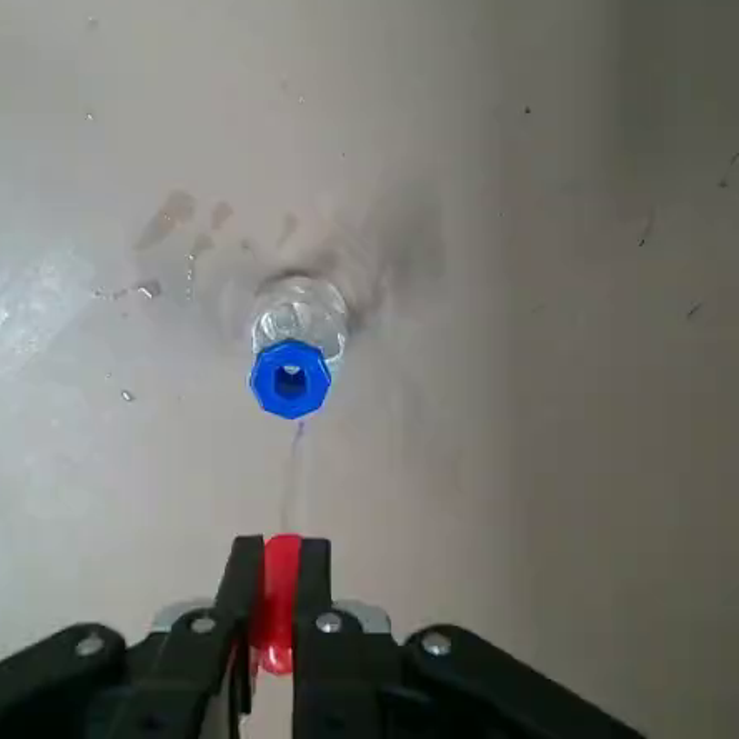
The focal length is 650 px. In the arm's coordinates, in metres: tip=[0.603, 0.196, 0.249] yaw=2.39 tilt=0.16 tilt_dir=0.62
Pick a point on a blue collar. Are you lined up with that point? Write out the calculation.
Blue collar: pixel (288, 376)
Spot straight below the gripper: (311, 382)
Offset right in the picture ≈ -0.011 m
Offset up in the picture ≈ 0.000 m
Picture right, in the arm's axes = (cos(yaw), sin(yaw)) = (cos(2.39), sin(2.39)) = (-0.731, 0.683)
Picture up, in the arm's axes = (-sin(yaw), cos(yaw)) = (-0.683, -0.731)
Move = offset right × picture right + offset up × picture up = -0.011 × (-0.731, 0.683) + 0.000 × (-0.683, -0.731) = (0.008, -0.008) m
Target = tip + move = (0.603, 0.196) + (0.008, -0.008) = (0.611, 0.188) m
Length of the move = √(0.008² + (-0.008)²) = 0.011 m
Lined up (within 0.02 m)? 0.011 < 0.02, so yes
